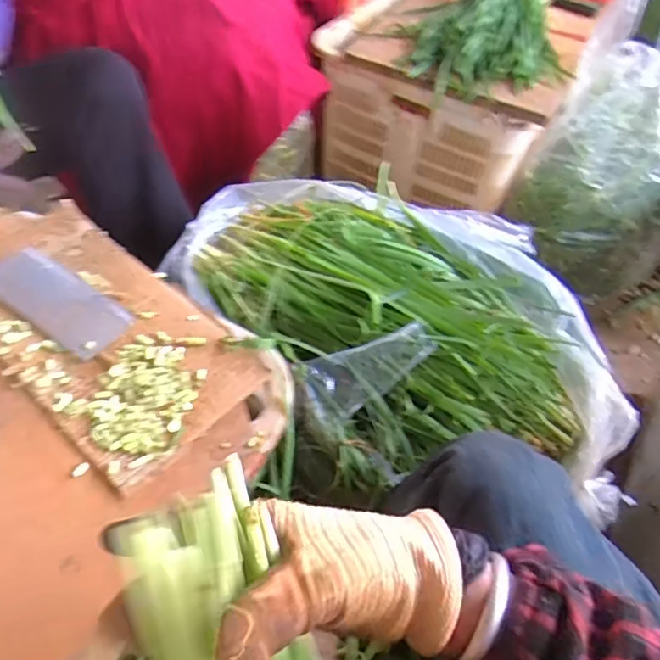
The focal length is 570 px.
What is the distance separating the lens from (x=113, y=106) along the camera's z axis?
0.737 m

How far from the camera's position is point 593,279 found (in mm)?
1067

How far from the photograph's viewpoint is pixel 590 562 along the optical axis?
41.9 cm

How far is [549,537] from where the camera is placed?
41.4cm

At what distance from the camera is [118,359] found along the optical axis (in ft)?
1.800

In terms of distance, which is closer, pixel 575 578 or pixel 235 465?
pixel 235 465

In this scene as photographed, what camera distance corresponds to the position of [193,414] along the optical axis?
523 millimetres

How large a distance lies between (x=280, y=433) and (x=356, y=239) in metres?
0.296

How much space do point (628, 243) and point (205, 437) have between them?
2.778 feet

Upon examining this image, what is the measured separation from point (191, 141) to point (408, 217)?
42.3 cm

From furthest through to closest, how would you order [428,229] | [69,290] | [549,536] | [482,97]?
[482,97], [428,229], [69,290], [549,536]

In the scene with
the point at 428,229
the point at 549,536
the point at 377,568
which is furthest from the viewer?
the point at 428,229

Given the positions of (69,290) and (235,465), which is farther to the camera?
(69,290)

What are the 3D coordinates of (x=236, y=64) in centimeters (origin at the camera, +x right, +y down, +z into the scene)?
(-15.0, -42.6, 90.0)

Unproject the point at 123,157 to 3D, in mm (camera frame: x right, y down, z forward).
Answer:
(-287, -239, 778)

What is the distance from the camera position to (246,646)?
0.206 meters

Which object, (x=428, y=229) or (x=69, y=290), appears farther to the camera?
(x=428, y=229)

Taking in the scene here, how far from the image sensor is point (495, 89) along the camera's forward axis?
900 mm

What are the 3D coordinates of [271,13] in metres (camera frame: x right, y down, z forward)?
(-0.096, -0.523, 0.927)

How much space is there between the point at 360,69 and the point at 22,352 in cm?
75.8

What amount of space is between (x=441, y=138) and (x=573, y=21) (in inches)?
15.24

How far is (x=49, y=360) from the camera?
542 millimetres

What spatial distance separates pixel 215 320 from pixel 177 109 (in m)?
0.518
